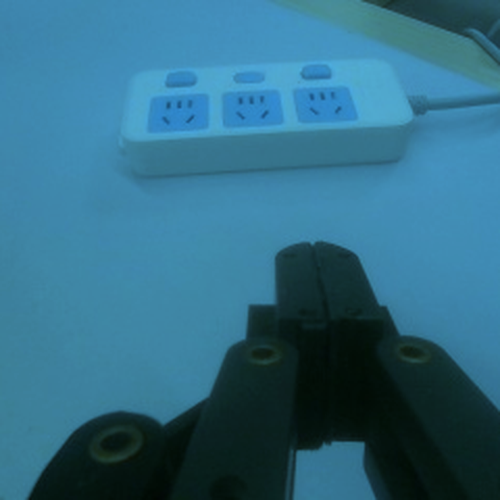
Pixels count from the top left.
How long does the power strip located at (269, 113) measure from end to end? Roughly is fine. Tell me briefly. Approximately 16 centimeters.
